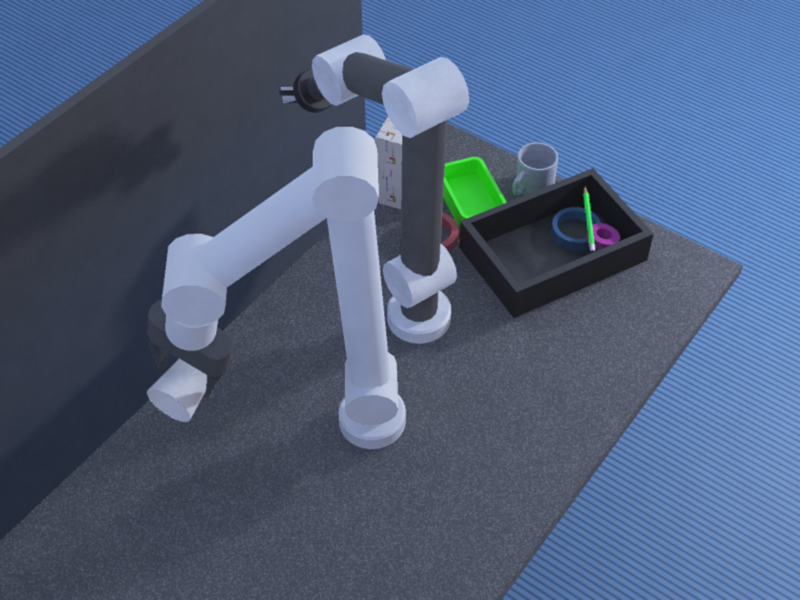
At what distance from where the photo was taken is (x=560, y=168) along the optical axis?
11.467 ft

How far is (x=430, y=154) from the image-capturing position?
1.805 m

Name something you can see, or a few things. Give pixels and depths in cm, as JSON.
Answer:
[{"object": "mug", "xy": [535, 168], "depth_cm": 240.8}, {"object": "pen", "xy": [589, 221], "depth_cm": 223.3}]

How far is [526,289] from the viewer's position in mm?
2126

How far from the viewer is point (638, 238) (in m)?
2.199

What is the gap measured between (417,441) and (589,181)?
663 millimetres

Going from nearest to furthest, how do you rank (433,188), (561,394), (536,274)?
(433,188) < (561,394) < (536,274)

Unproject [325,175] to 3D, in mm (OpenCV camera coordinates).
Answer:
(-96, -160, 1525)

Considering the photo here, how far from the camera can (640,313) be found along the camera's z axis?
2.181 m

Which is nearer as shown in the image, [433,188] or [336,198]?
[336,198]

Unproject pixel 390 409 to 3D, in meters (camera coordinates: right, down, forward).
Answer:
(-0.015, 0.177, 1.920)

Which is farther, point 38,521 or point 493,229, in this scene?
point 493,229

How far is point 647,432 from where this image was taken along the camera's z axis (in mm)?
2902

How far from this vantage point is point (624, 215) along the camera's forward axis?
2.251 m

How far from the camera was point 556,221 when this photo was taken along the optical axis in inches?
90.28

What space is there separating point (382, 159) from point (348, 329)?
572mm

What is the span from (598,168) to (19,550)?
2155mm

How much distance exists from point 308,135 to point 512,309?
2.156 feet
